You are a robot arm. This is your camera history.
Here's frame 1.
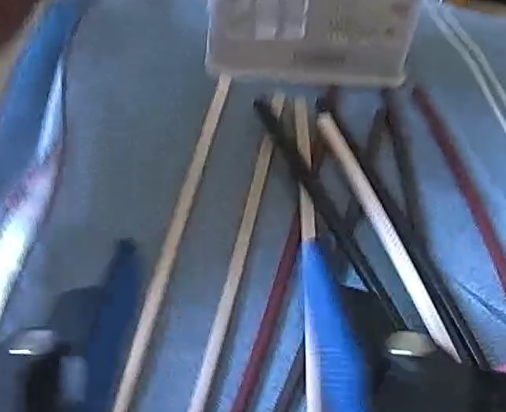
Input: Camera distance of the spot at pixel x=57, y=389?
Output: 0.074 meters
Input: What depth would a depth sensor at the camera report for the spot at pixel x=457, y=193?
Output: 0.265 meters
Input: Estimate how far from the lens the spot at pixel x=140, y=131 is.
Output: 0.273 meters
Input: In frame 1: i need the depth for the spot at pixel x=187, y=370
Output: 0.187 meters
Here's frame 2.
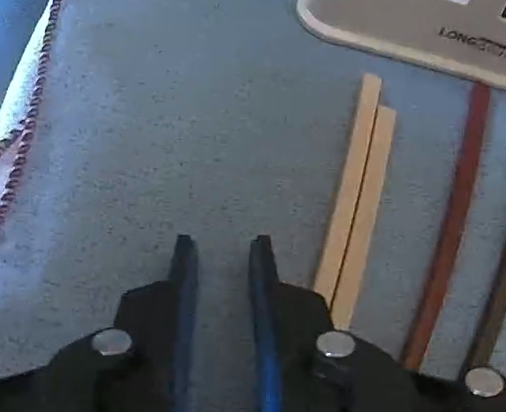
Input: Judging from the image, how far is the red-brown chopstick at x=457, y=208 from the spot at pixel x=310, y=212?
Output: 0.050 meters
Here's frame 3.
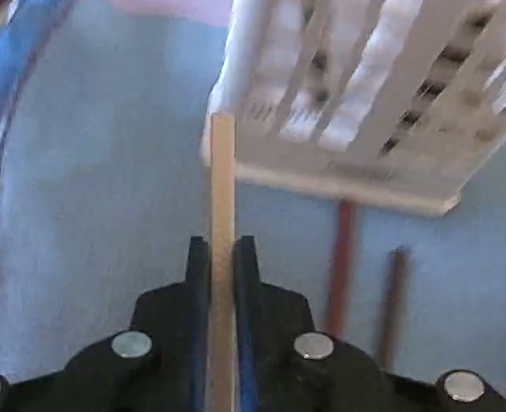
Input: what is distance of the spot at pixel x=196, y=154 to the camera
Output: 0.222 meters
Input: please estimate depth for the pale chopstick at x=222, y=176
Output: 0.142 meters
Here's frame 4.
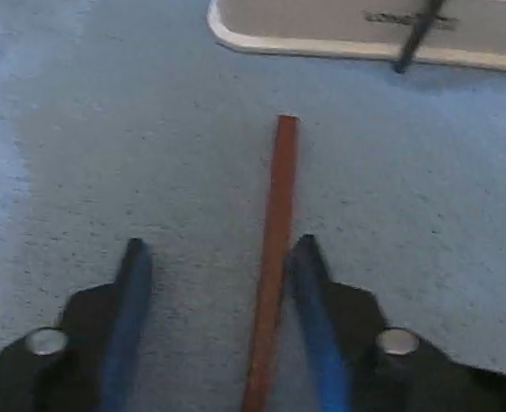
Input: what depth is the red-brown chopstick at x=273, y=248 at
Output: 0.131 meters
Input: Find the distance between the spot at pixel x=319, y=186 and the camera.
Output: 0.141 meters
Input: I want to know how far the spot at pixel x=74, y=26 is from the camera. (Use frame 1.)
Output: 0.301 meters
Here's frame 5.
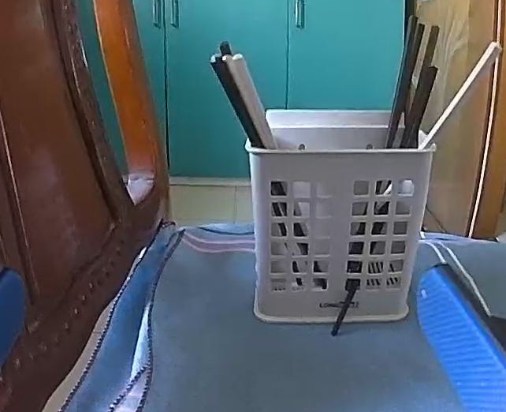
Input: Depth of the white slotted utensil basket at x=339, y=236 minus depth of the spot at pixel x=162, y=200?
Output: -0.085 meters
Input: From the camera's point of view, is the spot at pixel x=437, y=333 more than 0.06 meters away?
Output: yes
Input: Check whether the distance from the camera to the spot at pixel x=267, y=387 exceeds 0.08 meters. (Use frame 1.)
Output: yes
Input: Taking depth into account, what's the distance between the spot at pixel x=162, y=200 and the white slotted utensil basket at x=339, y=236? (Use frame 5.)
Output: 0.178 meters
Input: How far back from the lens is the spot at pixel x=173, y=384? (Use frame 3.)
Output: 0.079 meters
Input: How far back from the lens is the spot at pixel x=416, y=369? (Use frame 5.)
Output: 0.342 meters
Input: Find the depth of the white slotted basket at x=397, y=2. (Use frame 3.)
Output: 0.153 meters
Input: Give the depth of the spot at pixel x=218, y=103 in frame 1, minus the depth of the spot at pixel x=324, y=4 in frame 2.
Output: 0.126 meters
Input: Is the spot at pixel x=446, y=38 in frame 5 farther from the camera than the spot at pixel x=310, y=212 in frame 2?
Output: yes
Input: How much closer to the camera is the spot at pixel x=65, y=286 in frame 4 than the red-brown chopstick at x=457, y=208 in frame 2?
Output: 0.027 meters
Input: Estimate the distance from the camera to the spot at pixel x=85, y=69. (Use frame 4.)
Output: 0.152 meters
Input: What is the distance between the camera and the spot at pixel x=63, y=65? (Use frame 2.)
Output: 0.140 meters
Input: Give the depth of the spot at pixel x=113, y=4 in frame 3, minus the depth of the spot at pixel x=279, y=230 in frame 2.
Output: 0.102 meters
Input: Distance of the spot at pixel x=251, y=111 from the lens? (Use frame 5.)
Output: 0.337 meters
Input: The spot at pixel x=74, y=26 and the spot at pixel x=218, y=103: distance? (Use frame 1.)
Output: 0.116 meters
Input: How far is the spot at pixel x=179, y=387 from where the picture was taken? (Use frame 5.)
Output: 0.327 meters
